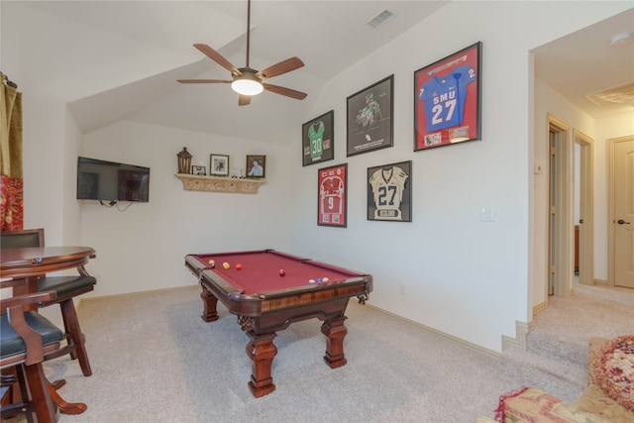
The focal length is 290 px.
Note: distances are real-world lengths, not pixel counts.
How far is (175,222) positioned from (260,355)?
3.55 meters

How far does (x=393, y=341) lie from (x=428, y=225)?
1297 mm

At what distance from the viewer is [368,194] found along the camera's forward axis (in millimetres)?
3969

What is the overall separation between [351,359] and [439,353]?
84 centimetres

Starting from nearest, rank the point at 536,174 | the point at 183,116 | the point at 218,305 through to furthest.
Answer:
the point at 536,174 → the point at 218,305 → the point at 183,116

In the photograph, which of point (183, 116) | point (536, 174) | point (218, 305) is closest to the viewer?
point (536, 174)

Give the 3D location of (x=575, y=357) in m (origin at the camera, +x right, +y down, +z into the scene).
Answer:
(1.95, 1.10, 2.15)

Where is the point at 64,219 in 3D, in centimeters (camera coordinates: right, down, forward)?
(-266, 8, 301)

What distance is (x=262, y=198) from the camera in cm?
566

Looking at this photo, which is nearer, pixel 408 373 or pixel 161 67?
pixel 408 373

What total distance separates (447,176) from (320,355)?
86.4 inches

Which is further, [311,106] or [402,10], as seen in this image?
[311,106]

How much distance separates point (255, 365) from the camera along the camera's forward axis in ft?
6.73

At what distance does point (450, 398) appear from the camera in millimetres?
1990

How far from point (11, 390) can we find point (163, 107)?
3811 mm

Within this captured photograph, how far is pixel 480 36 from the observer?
2.73 metres

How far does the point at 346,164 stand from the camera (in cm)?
436

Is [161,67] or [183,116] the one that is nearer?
[161,67]

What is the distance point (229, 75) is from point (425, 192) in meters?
3.23

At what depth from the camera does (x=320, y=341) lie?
9.42ft

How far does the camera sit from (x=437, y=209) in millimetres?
3125

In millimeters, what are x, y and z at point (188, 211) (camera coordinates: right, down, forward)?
(-2230, 0, 4957)

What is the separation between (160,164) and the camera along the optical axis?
4.74m
